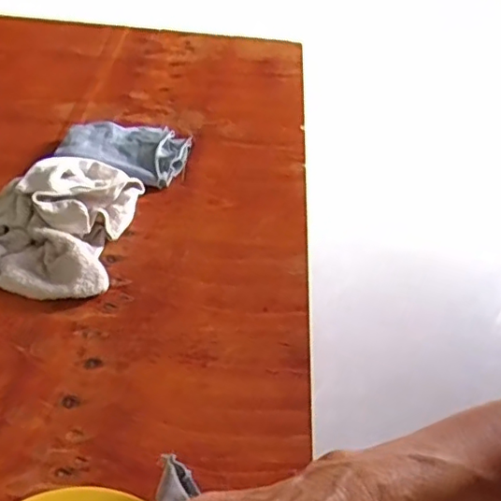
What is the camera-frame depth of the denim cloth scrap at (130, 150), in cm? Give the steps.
Edges: (69, 128), (185, 166)
Real span parallel to the image plane ~ 14.1 cm
Apparent span = sqrt((185 - 69)**2 + (166 - 128)**2) = 122 px
Focal length ~ 580 px
Distance = focal length * real span / apparent span = 580 * 14.1 / 122 = 67.0 cm
